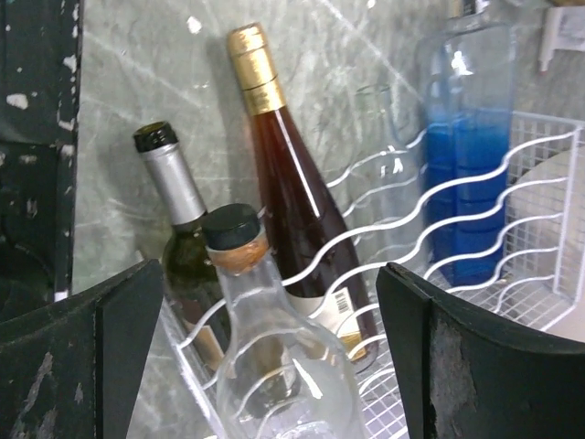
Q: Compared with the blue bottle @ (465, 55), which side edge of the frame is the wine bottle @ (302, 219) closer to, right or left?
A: Left.
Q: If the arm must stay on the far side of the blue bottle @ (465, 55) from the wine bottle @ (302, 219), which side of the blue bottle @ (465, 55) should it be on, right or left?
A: Right.
